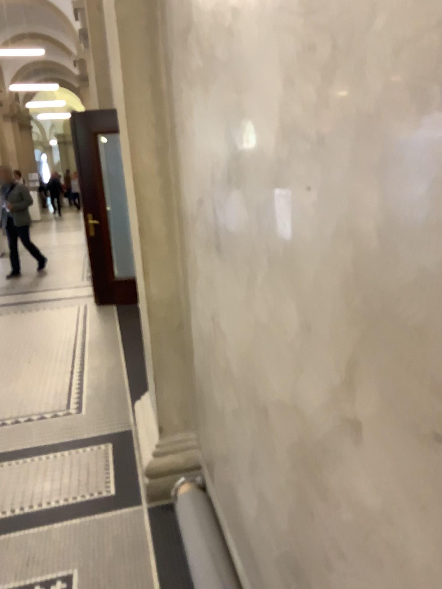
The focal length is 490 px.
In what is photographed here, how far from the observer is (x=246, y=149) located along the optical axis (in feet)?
3.46

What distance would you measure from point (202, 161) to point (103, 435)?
79.3 inches

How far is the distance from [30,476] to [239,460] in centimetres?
159

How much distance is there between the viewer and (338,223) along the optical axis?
27.2 inches

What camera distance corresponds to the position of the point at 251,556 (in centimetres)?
146

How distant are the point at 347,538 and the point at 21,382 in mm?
3466

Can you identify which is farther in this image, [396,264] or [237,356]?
[237,356]

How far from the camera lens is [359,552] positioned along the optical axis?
0.75m

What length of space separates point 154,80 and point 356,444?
1724mm

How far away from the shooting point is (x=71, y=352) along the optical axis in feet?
14.2

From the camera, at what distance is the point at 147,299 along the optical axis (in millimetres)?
2154

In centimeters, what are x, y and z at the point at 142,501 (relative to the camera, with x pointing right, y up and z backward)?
(-37, -98, -228)

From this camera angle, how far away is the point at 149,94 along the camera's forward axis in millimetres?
1976

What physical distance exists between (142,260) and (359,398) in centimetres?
154

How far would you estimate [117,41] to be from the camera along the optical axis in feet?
6.32

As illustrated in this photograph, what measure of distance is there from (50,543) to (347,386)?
1.88 meters

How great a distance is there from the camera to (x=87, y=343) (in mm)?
4531

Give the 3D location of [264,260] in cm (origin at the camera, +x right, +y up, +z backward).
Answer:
(9, 7, -102)

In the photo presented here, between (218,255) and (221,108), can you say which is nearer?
(221,108)

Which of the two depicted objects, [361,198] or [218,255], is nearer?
[361,198]

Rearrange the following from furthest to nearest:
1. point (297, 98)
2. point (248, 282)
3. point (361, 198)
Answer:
point (248, 282) → point (297, 98) → point (361, 198)

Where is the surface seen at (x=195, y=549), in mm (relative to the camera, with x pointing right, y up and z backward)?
(-98, -964, -1827)

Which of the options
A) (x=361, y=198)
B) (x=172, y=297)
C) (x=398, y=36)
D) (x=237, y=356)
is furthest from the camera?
(x=172, y=297)
